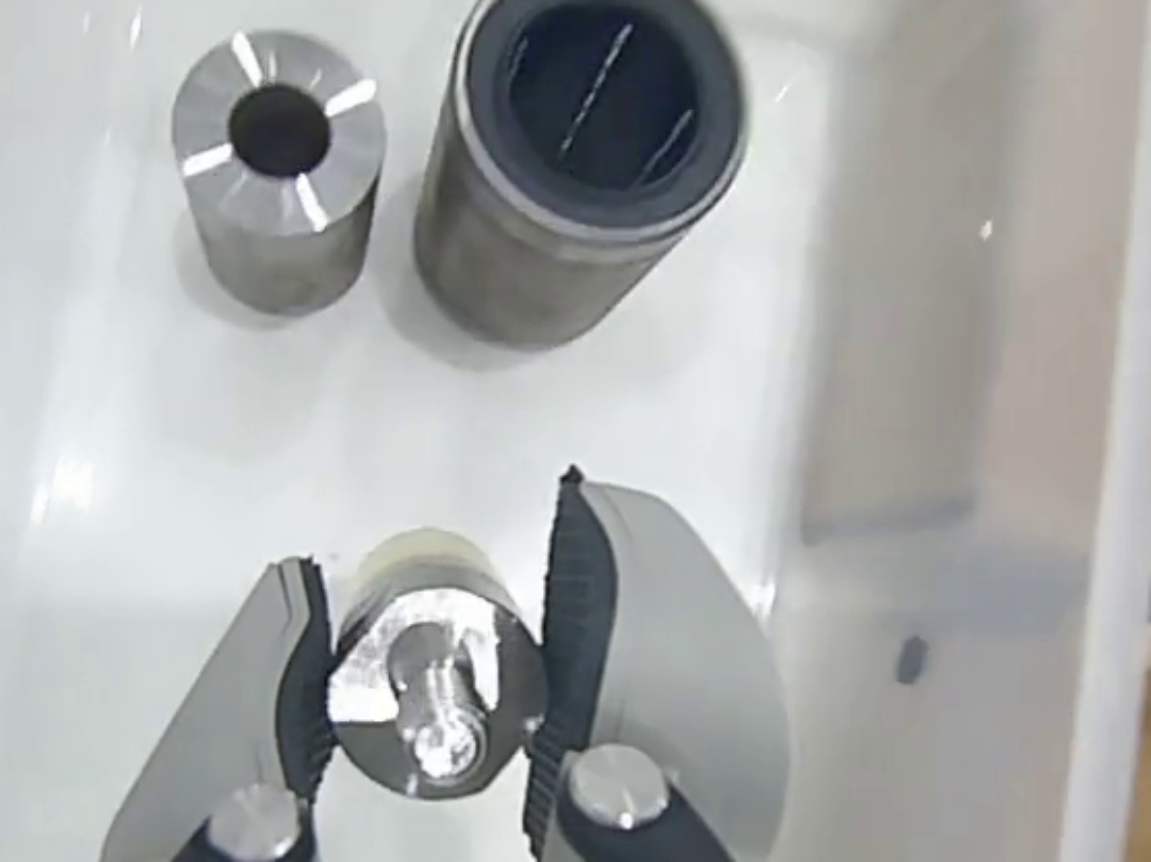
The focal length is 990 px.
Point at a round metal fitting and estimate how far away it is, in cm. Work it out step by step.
Position in the image: (282, 131)
Edges: (178, 171), (379, 171)
Size in the image = 379 − 178 = 201 px
Actual size ≈ 3.5 cm
Depth = focal length × actual size ÷ size in the image = 990 × 3.5 ÷ 201 = 17.2 cm
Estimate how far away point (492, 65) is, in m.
0.162
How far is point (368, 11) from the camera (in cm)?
23.1
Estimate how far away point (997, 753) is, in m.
0.159
